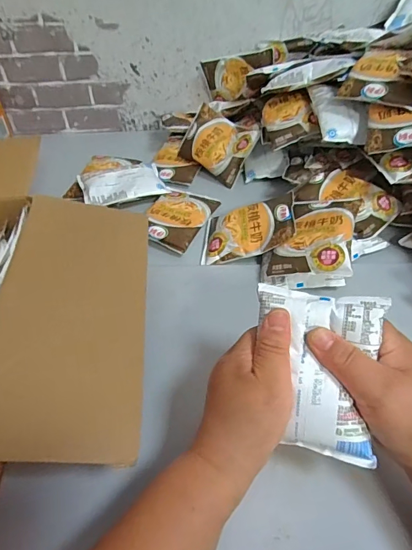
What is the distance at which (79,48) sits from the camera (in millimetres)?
715

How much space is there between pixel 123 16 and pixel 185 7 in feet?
0.351

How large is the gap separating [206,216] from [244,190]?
102mm

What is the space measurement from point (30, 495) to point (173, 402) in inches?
5.66

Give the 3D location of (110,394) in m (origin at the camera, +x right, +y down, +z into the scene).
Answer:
(-0.078, 0.097, 0.327)

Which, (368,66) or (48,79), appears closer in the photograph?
(368,66)

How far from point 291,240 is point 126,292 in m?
0.211

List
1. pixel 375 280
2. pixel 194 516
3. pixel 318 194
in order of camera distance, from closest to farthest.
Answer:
pixel 194 516, pixel 375 280, pixel 318 194

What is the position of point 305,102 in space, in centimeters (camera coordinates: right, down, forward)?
(14.5, -25.0, 58.3)

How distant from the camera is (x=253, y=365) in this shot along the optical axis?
0.964 feet

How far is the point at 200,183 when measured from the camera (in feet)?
2.177

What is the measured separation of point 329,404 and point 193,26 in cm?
66.1

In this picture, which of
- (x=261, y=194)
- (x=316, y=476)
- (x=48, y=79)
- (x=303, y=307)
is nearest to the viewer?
(x=303, y=307)

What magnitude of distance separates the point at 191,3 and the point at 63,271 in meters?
0.528

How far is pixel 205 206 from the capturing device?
1.953 feet

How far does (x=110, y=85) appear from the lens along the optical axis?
2.487 feet

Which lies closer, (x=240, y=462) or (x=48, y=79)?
(x=240, y=462)

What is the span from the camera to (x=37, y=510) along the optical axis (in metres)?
0.340

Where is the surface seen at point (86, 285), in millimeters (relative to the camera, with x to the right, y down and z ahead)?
(-119, 11, 398)

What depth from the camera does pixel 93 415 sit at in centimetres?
31.2

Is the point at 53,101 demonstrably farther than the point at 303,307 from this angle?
Yes

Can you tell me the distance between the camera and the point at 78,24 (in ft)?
2.256

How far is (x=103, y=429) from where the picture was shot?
306 millimetres
